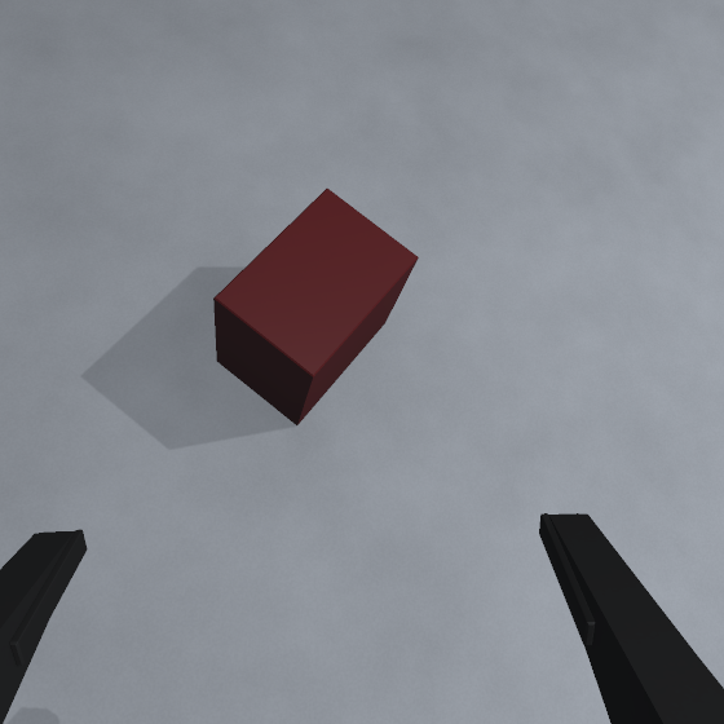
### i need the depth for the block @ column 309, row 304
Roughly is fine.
Approx. 0.19 meters.

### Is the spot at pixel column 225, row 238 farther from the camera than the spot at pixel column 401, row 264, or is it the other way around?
The spot at pixel column 225, row 238.

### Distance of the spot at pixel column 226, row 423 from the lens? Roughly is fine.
Approx. 0.23 meters.

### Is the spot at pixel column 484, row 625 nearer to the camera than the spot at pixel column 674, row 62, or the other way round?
The spot at pixel column 484, row 625.

